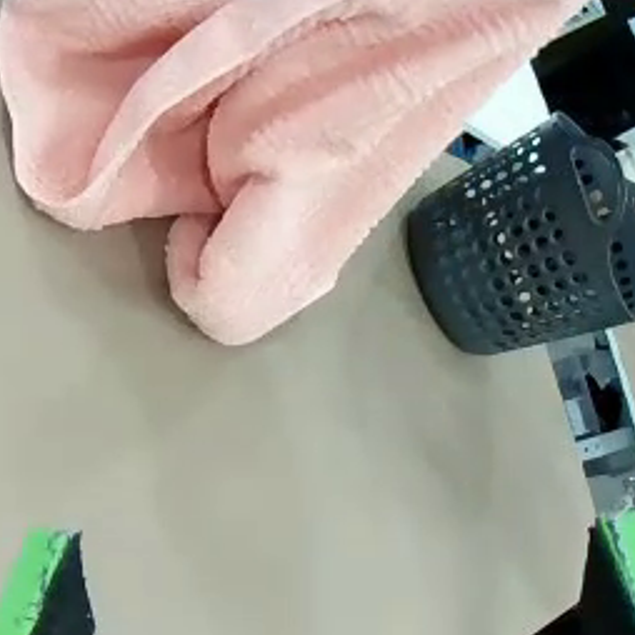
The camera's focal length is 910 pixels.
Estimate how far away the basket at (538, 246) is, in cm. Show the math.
True size ~ 21.0 cm
Opposite edges: (487, 157), (595, 329)
Size in pixels = sqrt((595 - 487)**2 + (329 - 157)**2) = 203 px
Depth = focal length * true size / size in pixels = 910 * 21.0 / 203 = 94.1 cm
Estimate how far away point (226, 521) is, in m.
0.581
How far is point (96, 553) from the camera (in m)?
0.479
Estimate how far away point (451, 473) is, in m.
0.861
